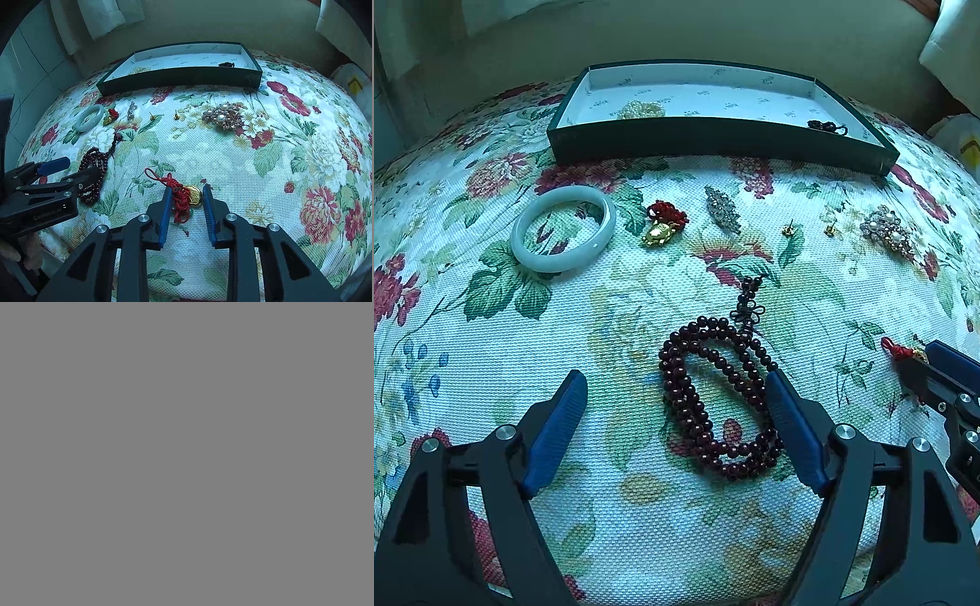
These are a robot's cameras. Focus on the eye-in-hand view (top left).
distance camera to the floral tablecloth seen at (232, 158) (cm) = 14.4
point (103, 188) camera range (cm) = 14.3
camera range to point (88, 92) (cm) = 30.6
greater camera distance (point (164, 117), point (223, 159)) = point (164, 117)
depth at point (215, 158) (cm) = 14.7
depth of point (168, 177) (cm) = 13.6
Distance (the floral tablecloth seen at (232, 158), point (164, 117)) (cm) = 10.8
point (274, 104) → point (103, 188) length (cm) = 26.6
